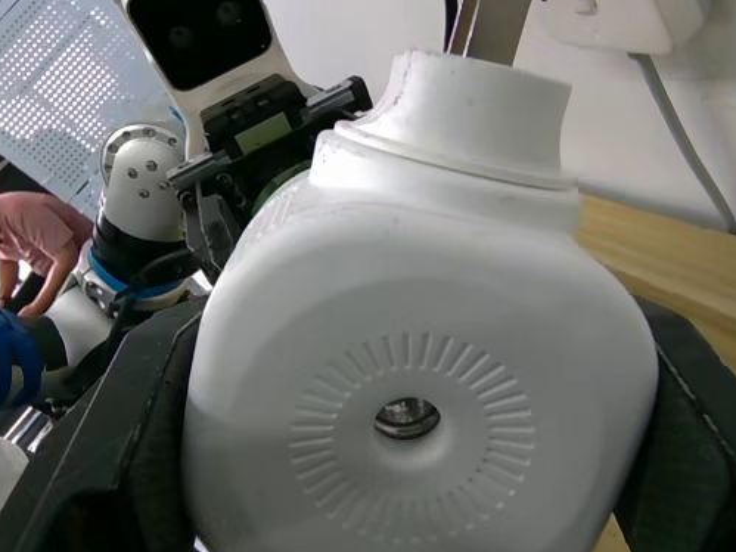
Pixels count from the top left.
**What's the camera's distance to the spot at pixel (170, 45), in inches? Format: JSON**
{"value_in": 7.2}

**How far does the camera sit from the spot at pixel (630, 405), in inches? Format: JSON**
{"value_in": 2.8}

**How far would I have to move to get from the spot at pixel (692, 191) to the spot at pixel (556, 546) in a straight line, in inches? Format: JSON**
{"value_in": 15.1}

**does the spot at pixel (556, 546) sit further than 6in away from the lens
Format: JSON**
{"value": false}

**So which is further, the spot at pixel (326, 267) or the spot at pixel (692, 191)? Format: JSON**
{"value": "spot at pixel (692, 191)"}

